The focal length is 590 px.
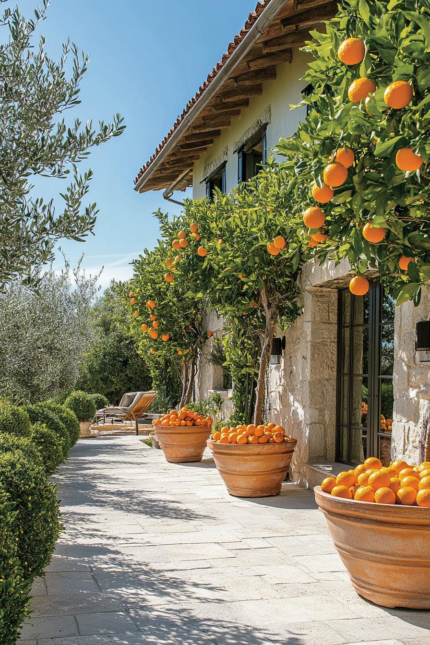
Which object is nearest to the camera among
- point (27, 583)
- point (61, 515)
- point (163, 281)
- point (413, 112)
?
point (413, 112)

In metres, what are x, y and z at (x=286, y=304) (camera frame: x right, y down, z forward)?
(0.85, -0.21, 7.02)

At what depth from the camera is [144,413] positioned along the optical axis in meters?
15.5

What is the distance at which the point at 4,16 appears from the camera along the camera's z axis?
391 cm

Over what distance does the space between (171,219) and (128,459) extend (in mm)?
3966

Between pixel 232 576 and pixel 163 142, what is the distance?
8563mm

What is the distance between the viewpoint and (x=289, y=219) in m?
5.58

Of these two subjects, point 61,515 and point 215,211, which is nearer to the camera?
point 61,515

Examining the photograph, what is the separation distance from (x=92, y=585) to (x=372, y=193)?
2.87m

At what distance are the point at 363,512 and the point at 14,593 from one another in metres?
1.79

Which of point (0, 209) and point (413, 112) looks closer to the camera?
point (413, 112)

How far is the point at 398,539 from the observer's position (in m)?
3.16

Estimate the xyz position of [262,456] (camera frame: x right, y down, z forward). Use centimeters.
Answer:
(48, 137, 607)

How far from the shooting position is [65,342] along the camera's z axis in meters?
8.95

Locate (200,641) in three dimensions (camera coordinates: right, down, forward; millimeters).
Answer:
(-69, 1567, 2916)

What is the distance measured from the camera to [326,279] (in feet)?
20.6

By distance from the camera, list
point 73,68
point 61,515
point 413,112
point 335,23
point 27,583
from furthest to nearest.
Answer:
point 61,515, point 73,68, point 335,23, point 27,583, point 413,112

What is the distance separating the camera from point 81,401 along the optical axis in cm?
1262

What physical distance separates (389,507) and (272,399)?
4.81m

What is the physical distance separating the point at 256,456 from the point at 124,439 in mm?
7986

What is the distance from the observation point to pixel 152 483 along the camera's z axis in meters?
7.34

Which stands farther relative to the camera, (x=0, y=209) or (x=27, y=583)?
(x=0, y=209)

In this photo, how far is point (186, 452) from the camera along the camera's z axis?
357 inches
